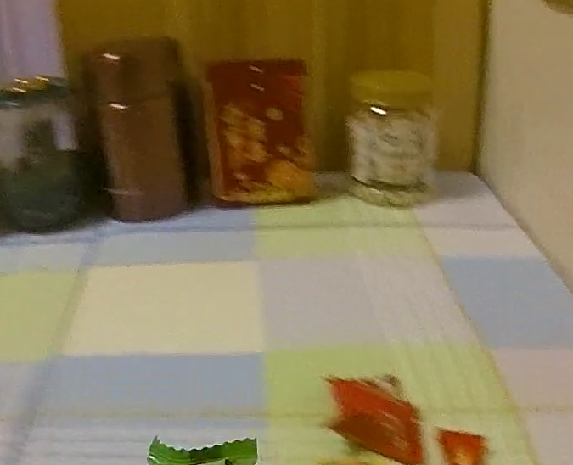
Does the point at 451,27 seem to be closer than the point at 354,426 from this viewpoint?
No

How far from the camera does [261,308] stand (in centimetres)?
53.9

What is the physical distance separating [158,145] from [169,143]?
0.046ft

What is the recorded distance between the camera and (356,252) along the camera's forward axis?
2.056 feet

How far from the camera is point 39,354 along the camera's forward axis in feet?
1.596

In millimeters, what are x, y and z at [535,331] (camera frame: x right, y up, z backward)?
(212, -75, -505)

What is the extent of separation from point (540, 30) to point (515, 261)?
243 millimetres

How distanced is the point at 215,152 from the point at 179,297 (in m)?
0.194

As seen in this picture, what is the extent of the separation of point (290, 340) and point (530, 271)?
0.854 feet

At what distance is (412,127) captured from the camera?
0.683 meters

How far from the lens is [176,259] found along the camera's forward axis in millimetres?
624

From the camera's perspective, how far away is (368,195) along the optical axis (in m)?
0.720

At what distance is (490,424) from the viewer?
40.5cm

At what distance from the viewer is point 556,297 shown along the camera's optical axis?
551 millimetres

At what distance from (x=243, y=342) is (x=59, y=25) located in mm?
458

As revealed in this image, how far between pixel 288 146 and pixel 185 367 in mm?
308

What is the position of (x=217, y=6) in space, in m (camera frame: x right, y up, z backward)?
(-0.073, 0.267, -0.709)

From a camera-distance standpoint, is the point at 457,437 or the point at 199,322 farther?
the point at 199,322

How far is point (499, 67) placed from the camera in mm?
722

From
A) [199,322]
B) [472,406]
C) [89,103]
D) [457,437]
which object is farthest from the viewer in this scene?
[89,103]

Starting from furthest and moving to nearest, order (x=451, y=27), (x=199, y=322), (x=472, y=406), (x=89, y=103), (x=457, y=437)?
(x=451, y=27) → (x=89, y=103) → (x=199, y=322) → (x=472, y=406) → (x=457, y=437)

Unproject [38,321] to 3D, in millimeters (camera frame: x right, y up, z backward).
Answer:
(-221, -75, -533)
